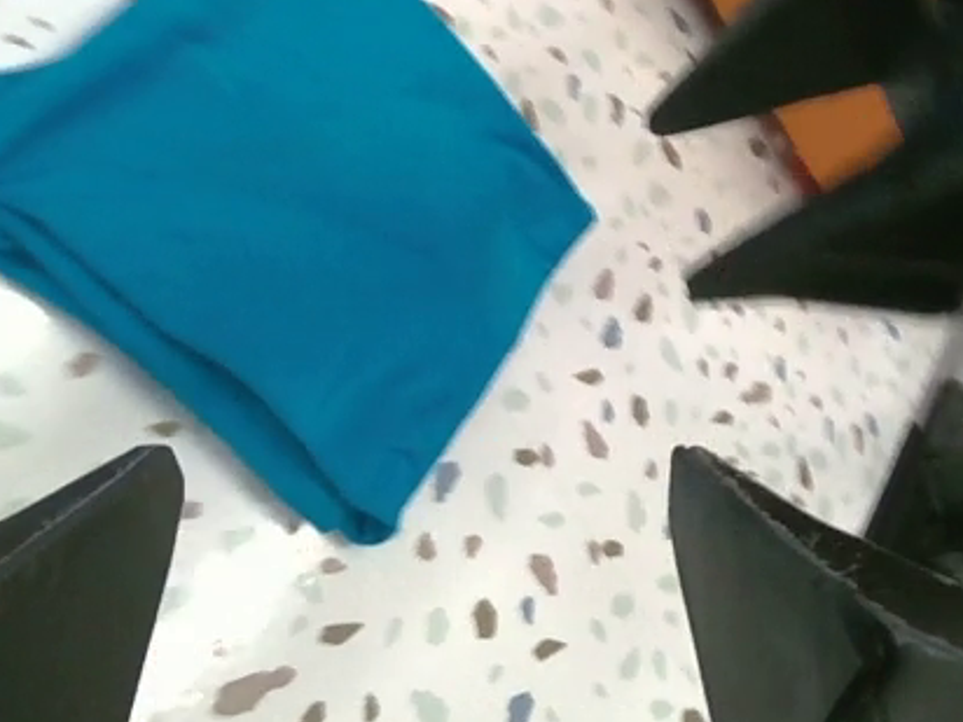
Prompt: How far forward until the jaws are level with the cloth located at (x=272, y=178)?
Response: 7.7 inches

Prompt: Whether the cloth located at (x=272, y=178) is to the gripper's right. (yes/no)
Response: no

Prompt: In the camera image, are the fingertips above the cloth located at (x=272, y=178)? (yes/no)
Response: no

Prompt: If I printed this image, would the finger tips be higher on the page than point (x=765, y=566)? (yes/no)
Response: yes

